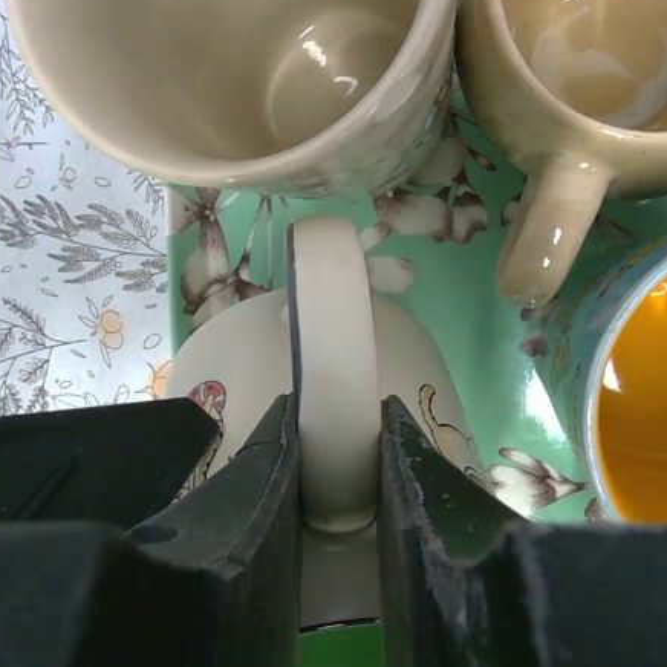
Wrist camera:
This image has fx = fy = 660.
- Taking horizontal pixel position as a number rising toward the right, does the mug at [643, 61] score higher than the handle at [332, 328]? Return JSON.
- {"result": "yes"}
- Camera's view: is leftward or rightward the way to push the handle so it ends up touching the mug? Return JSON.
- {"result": "rightward"}
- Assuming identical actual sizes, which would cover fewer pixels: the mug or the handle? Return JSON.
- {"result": "the mug"}
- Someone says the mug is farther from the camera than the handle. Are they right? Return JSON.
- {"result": "yes"}
